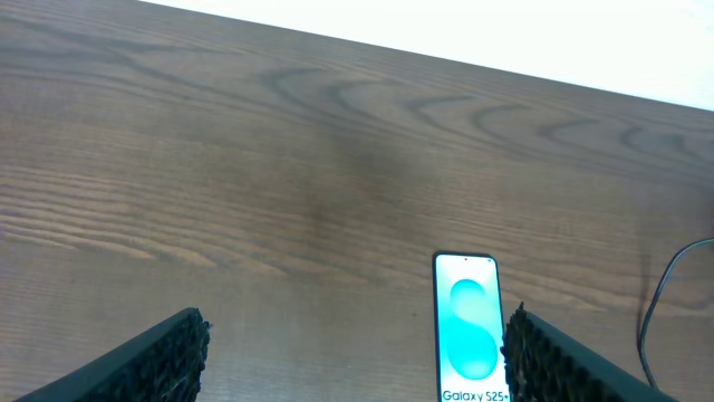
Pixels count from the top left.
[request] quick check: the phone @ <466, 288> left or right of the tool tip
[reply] Right.
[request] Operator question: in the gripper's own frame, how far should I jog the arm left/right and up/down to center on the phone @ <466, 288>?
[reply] Right: 11.9 cm, then down: 19.2 cm.
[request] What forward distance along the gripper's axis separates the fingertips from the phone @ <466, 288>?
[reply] Around 24.8 cm.
